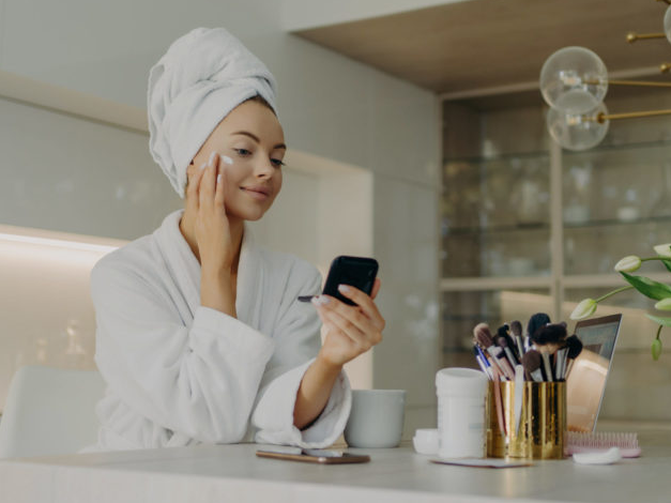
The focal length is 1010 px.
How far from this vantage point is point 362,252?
14.7ft

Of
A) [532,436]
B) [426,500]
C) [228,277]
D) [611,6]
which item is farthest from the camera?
[611,6]

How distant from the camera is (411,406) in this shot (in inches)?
189

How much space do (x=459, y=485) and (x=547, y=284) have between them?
162 inches

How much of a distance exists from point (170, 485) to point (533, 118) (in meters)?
4.36

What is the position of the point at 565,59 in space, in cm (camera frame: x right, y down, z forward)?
(56, -47, 242)

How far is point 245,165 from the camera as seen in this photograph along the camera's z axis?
4.94ft

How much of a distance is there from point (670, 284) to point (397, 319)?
48.5 inches

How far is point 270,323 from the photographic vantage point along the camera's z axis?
1.55m

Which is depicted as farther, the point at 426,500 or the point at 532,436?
the point at 532,436

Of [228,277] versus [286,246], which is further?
[286,246]

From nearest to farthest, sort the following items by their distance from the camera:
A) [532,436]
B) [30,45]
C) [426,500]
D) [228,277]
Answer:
[426,500]
[532,436]
[228,277]
[30,45]

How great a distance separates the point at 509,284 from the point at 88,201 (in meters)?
2.26

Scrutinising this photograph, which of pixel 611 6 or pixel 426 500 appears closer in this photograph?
pixel 426 500

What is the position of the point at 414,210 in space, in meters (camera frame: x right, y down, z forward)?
(0.38, -0.20, 4.89)

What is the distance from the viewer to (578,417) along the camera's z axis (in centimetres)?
136

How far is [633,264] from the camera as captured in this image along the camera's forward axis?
1.49 meters

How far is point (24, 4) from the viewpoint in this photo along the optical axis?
2.98 meters

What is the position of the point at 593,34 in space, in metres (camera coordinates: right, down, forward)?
(1.05, -0.88, 4.08)

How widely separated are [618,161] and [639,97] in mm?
310

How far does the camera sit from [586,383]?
1.35m

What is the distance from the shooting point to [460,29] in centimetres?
401

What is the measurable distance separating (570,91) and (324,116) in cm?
191
